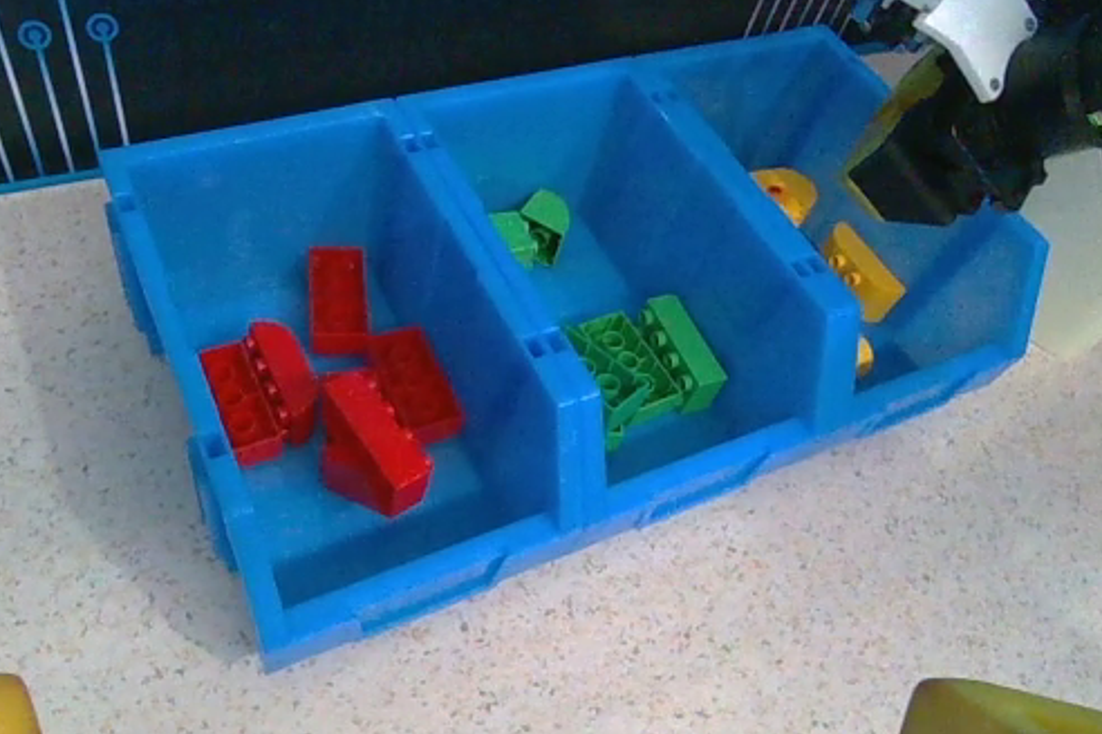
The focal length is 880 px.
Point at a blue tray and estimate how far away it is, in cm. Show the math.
Pixel: (648, 139)
Edge pixels: (514, 79), (673, 514)
Size in pixels = sqrt((673 - 514)^2 + (514 - 79)^2) = 463 px
Physical size: about 25.0 cm
Distance from the camera = focal length * physical size / size in pixels = 880 * 25.0 / 463 = 47.5 cm
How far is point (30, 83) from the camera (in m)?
0.51
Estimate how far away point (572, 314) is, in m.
0.54
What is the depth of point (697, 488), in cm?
43.6
